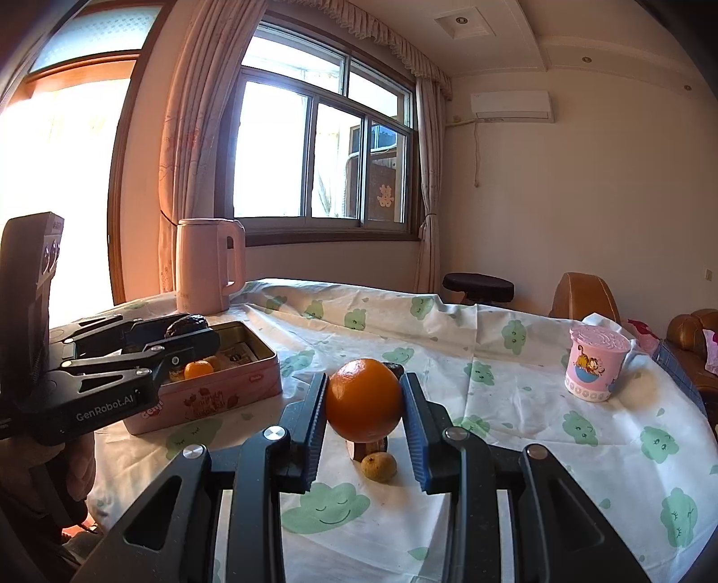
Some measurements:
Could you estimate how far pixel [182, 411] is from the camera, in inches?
8.9in
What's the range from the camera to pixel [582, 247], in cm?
171.7cm
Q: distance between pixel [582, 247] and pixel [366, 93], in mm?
2244mm
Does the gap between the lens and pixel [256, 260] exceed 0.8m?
yes
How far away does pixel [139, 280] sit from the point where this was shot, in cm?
93.3cm
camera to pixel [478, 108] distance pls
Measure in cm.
192.6cm
